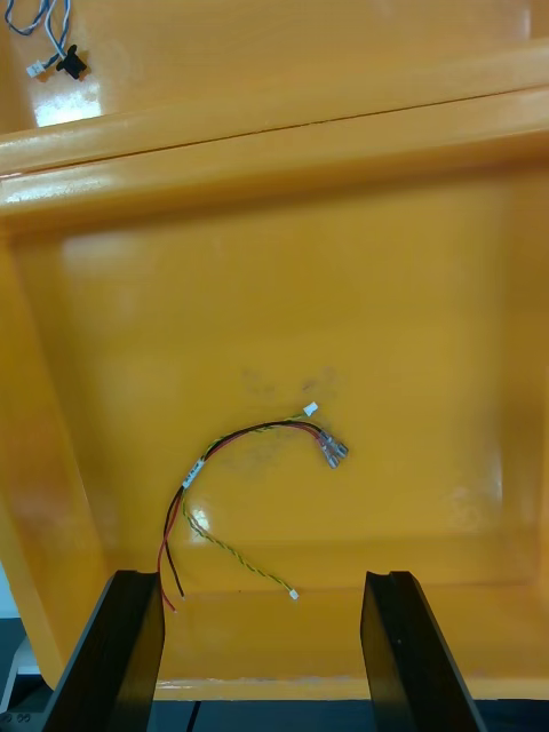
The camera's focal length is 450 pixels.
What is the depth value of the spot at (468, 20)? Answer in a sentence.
Its depth is about 0.209 m.
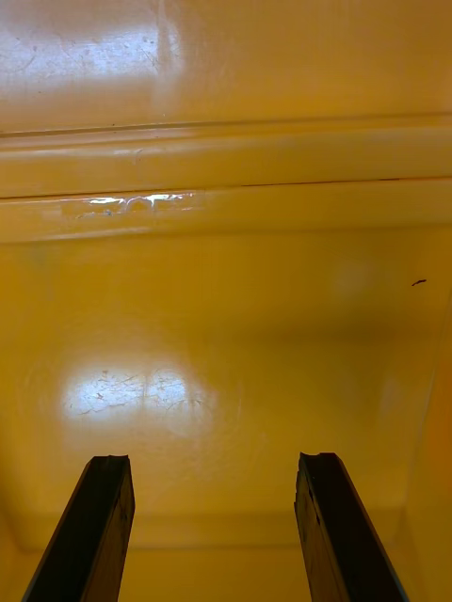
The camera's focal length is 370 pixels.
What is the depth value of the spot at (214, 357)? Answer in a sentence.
Its depth is about 0.219 m.
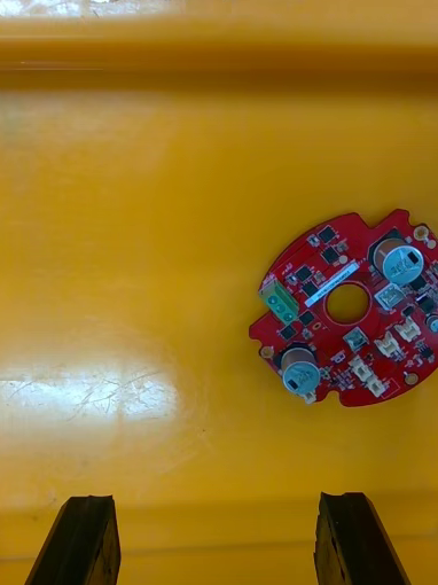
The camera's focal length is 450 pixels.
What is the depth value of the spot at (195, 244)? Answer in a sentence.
Its depth is about 0.191 m.
